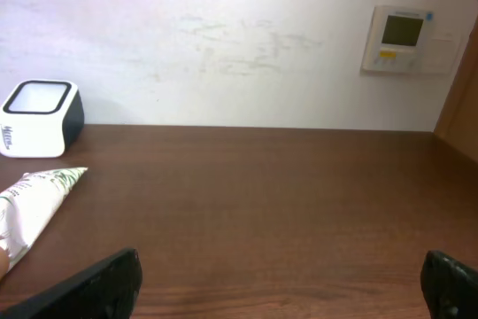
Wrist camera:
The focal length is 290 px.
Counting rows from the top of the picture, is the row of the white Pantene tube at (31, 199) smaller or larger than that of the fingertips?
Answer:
smaller
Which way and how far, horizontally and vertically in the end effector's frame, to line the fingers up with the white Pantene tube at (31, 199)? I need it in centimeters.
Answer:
27.6 cm left / 10.1 cm down
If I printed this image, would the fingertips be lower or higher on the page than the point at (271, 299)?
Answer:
higher
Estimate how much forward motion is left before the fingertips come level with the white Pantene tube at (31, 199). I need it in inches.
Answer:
7.6 in
